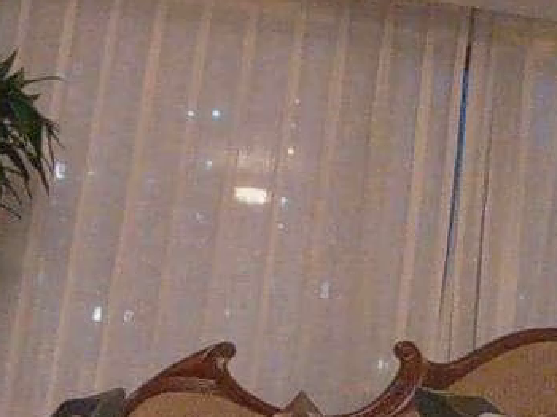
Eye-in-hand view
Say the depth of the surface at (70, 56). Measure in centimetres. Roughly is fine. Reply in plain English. Around 263 cm.
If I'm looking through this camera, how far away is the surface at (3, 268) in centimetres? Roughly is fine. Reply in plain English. I'd estimate 247 cm.
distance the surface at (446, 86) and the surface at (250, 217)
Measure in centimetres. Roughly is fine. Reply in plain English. 101 cm or so.
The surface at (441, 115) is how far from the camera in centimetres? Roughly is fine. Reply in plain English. Roughly 274 cm from the viewpoint.
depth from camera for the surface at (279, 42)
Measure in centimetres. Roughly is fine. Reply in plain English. The depth is 272 cm.
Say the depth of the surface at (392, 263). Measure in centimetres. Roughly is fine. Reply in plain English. The depth is 262 cm.
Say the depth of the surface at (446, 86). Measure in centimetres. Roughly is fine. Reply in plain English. 277 cm, roughly.
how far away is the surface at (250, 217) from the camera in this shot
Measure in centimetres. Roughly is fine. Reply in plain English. Approximately 259 cm.
